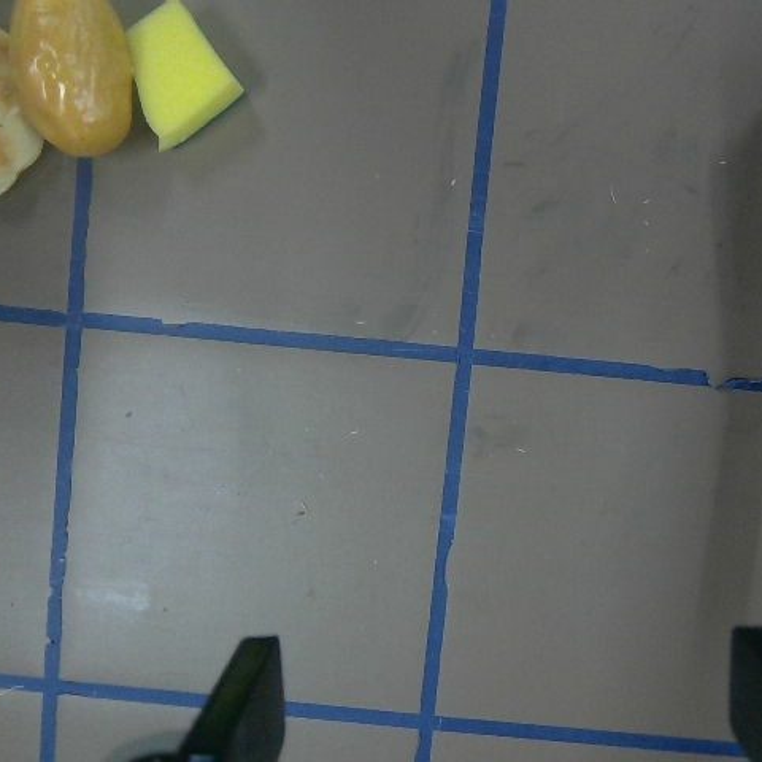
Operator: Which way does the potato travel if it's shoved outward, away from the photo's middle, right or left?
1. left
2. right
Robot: 1
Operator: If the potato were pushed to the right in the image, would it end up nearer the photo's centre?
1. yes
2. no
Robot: 1
